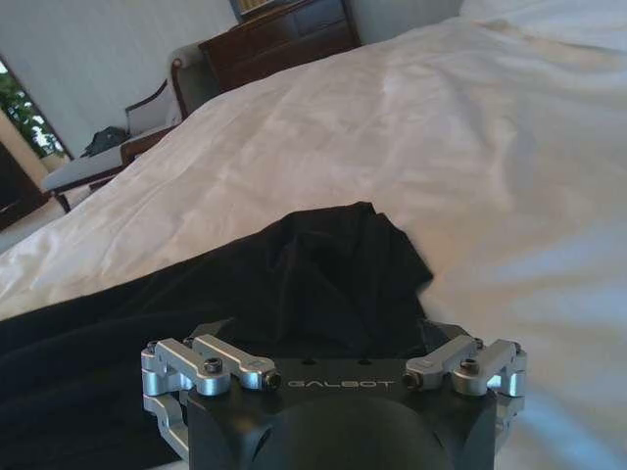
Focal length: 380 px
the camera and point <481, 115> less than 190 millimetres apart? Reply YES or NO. NO
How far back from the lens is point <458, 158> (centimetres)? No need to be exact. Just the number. 40
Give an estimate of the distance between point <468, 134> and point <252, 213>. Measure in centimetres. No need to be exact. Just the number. 27
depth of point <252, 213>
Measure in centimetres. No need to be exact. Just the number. 48
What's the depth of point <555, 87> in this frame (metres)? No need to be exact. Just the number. 0.47
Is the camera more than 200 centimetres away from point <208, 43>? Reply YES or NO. YES
